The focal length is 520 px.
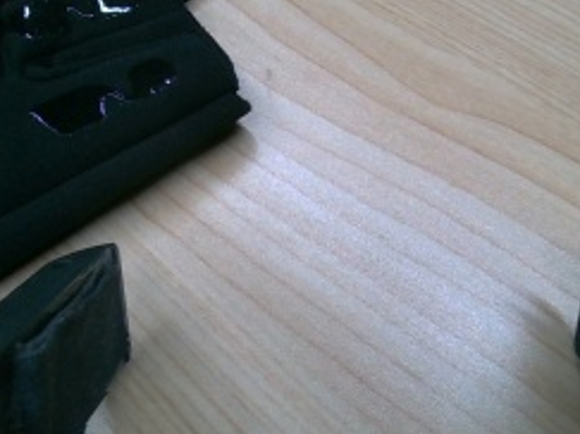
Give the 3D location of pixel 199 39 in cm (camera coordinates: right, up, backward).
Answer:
(-2.1, 4.1, -12.2)

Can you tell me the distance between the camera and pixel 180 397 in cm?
9.7

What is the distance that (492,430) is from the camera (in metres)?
0.093

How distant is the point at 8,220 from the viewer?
0.343 feet

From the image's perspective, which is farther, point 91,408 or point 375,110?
point 375,110

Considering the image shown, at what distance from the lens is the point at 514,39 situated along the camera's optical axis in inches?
5.51

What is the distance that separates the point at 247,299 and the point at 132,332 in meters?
0.023

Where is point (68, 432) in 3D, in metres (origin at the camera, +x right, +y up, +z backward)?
(-0.029, -0.028, -0.067)

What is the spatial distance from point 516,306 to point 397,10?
0.089m

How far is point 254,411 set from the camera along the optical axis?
0.095 m

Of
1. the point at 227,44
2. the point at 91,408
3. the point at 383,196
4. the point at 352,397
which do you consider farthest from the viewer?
the point at 227,44

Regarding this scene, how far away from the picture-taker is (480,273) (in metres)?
0.108

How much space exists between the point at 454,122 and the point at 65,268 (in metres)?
0.094

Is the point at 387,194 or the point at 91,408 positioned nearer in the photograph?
the point at 91,408

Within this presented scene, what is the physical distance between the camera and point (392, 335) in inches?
4.01

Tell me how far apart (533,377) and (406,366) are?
24 mm

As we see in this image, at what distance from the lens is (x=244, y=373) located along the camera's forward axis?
9.9 cm

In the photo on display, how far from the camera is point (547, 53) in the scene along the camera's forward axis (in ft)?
0.450

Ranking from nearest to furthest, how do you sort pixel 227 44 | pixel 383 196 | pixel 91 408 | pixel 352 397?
pixel 91 408
pixel 352 397
pixel 383 196
pixel 227 44

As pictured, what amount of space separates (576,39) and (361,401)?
114 millimetres

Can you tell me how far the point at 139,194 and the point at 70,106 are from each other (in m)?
0.023

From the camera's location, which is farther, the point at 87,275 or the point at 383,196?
the point at 383,196

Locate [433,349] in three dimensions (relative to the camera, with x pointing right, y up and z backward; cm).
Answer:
(2.8, -2.6, -10.0)
